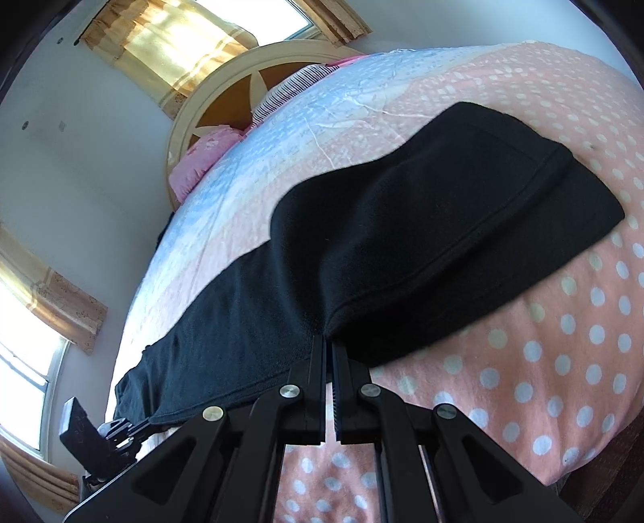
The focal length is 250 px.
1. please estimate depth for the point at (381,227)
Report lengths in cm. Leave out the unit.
14.0
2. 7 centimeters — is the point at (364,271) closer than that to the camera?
No.
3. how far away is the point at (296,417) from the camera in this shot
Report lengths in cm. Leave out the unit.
6.8
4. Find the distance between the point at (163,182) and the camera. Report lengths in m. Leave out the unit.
1.683
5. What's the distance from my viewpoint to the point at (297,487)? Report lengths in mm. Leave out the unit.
112
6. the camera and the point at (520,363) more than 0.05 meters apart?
Yes.
